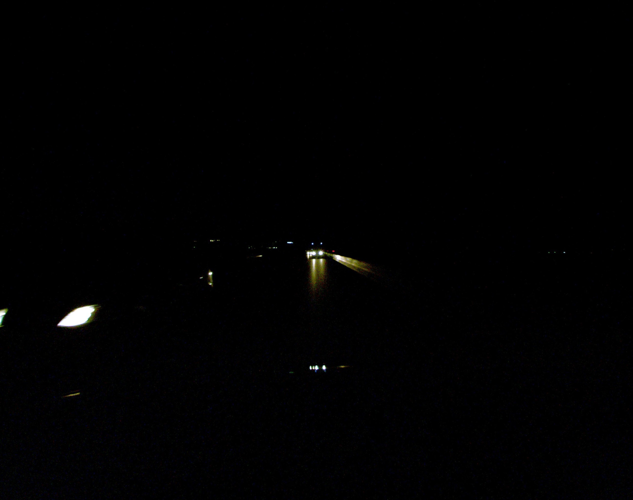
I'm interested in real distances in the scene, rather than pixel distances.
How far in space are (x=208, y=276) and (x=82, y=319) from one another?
316cm

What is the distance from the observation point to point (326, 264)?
81.5ft

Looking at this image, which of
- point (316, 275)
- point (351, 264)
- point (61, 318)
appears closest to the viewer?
point (61, 318)

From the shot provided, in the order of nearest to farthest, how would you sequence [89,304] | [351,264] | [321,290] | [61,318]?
[61,318]
[89,304]
[321,290]
[351,264]

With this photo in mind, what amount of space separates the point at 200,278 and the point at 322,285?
5.77 meters

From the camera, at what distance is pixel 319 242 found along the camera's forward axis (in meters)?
47.2

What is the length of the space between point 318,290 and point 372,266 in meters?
3.73

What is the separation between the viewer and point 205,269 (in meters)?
6.50

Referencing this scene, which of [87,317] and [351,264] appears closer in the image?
[87,317]

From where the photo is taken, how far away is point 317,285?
1045 centimetres

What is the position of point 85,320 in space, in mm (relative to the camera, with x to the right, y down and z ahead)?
(-3470, 1012, 3316)

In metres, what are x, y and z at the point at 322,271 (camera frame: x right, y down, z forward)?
(0.34, 1.46, 17.14)

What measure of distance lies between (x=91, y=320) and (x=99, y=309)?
179mm

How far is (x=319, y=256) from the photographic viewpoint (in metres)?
45.5

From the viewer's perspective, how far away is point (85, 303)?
364cm

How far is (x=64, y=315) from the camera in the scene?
331 cm

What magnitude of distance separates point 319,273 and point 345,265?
5.45 meters

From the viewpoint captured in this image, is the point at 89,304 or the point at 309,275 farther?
the point at 309,275

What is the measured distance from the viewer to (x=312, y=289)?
9.44m

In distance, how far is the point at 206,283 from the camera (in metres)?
6.40

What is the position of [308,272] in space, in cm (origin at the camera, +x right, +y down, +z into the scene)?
(-67, 151, 1655)

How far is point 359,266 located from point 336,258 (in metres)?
18.3

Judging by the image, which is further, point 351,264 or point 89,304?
point 351,264
